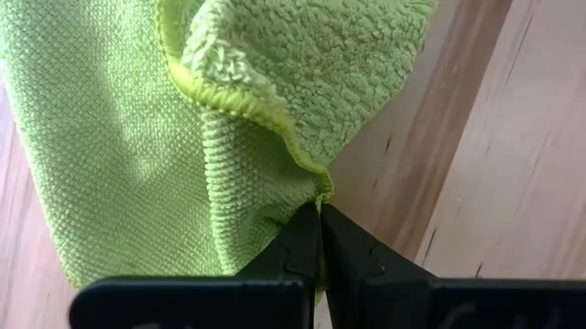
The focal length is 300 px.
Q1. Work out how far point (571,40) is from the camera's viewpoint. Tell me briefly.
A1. 9.8 centimetres or so.

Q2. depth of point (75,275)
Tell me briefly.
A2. Approximately 10.5 centimetres.

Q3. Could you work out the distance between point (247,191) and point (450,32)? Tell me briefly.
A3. Around 8.7 centimetres.

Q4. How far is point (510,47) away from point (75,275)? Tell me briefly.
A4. Estimated: 17.2 centimetres.

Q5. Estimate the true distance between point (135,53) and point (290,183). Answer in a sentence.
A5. I'd say 7.1 centimetres.

